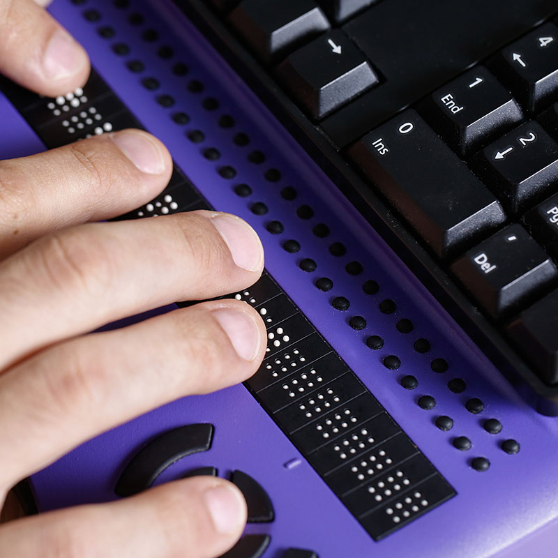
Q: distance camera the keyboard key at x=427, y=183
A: About 24 centimetres
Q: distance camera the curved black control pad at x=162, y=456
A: About 23 centimetres
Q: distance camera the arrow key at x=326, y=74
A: About 25 centimetres
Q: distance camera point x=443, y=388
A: About 24 centimetres
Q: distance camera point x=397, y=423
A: About 23 centimetres
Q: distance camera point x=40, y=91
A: About 27 centimetres
